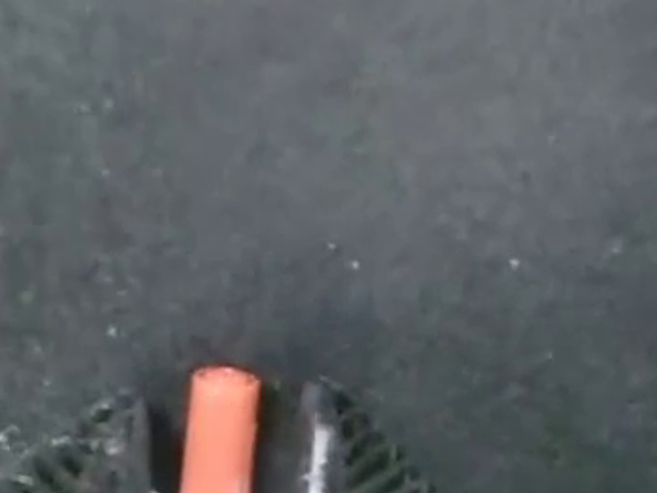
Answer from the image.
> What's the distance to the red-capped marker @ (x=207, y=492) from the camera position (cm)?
11.1 centimeters
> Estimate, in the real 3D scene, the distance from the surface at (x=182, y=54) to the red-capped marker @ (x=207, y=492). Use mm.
57 millimeters
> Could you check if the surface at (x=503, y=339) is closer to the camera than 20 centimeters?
yes
